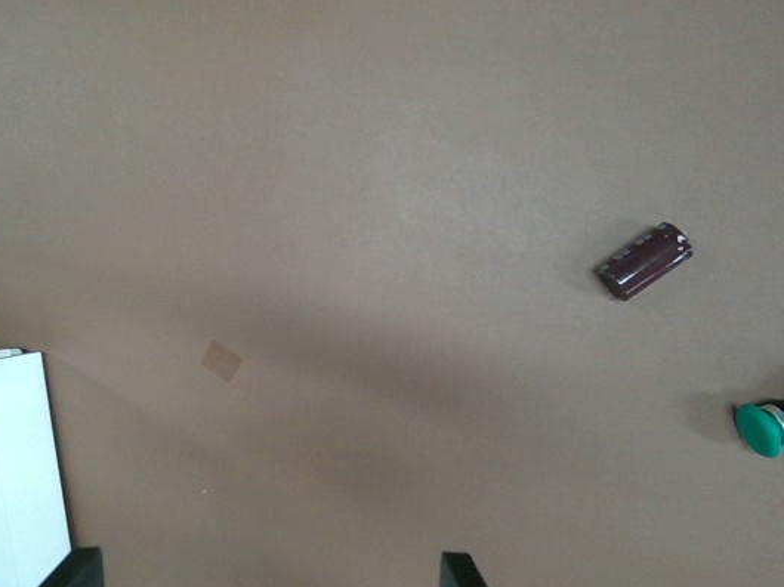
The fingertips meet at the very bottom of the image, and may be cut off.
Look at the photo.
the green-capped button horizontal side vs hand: right
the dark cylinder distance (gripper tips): 33.9 centimeters
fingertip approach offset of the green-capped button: 21.5 centimeters
